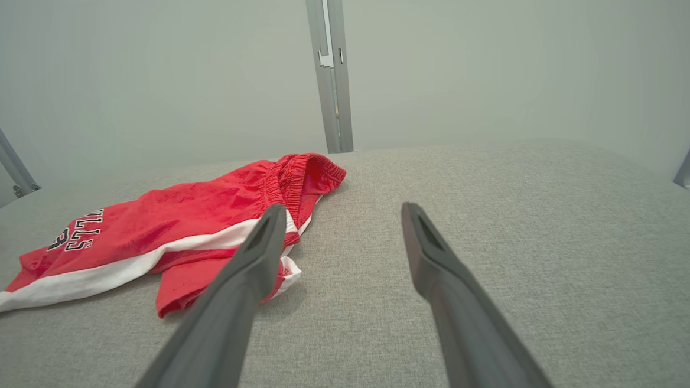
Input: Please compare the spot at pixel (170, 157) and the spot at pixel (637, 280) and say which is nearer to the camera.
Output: The spot at pixel (637, 280).
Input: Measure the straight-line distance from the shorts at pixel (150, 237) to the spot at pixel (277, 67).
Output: I'd say 554 mm.
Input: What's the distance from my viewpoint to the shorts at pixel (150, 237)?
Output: 260 mm.
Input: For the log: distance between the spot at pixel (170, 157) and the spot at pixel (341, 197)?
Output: Estimated: 689 mm.
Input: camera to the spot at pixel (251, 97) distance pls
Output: 727 mm, roughly.
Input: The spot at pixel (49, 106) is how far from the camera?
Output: That's 736 mm.
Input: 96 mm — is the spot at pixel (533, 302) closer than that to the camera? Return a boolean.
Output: false
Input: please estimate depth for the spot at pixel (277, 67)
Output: Roughly 691 mm from the viewpoint.
